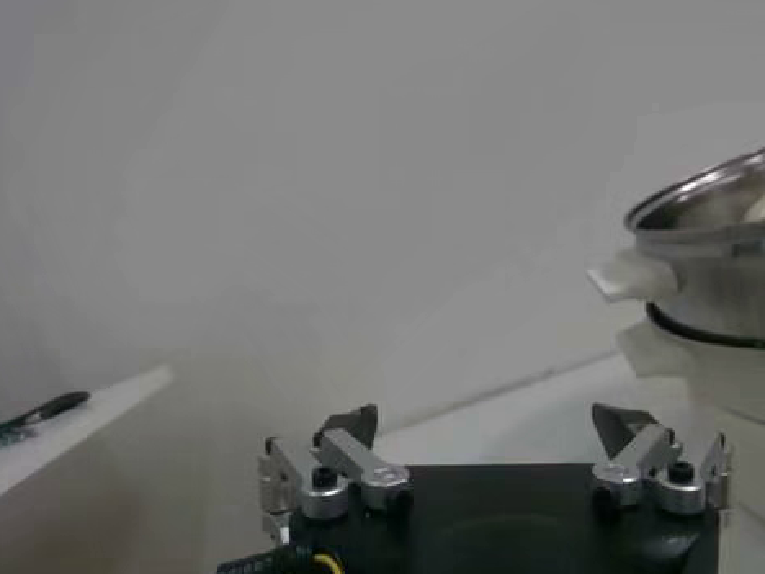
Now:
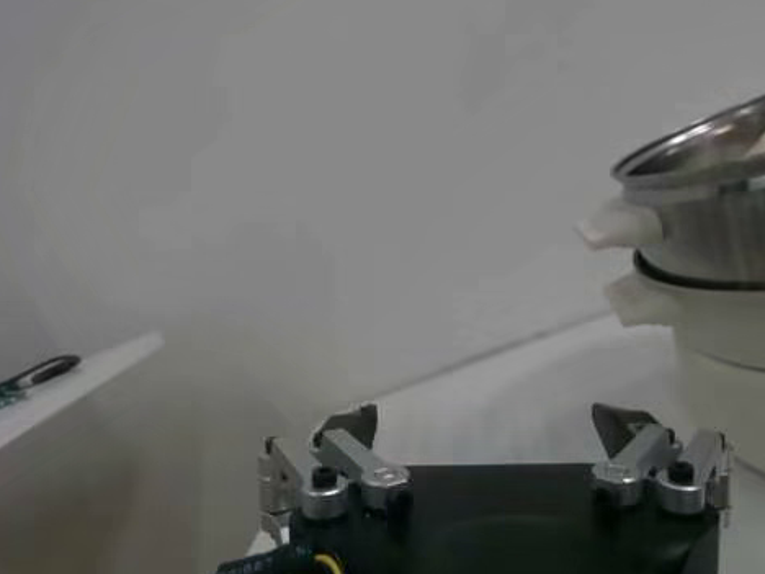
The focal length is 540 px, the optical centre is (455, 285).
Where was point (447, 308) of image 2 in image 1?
[456, 345]
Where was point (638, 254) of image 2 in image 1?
[651, 304]
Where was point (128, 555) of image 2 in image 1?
out of view
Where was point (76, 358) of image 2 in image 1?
[85, 395]
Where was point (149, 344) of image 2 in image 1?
[159, 379]
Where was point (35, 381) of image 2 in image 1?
[43, 417]
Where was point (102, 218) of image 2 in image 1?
[116, 253]
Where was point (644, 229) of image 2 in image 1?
[659, 282]
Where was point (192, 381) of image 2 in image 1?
[199, 416]
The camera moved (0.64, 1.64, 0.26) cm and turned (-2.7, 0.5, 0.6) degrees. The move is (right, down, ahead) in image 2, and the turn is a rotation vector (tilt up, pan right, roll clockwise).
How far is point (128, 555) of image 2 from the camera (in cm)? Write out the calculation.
In image 1: out of view, so can't triangulate
Depth by eye: about 84.1 cm
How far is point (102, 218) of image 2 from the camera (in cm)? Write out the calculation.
In image 1: (116, 253)
Lens distortion: small
Without the rotation = (116, 253) rotated by (2.7, -0.5, -0.6) degrees = (108, 231)
Disparity in y = 231 - 218 = 13 px
Pixels from centre = 231 - 285 = -54 px
Depth = (focal length * move down - pixels from centre * move ahead) / disparity = (540 * 1.64 - (-54) * 0.26) / 13 = (885.6 - (-14.04)) / 13 = 899.64 / 13 = 69.2 cm
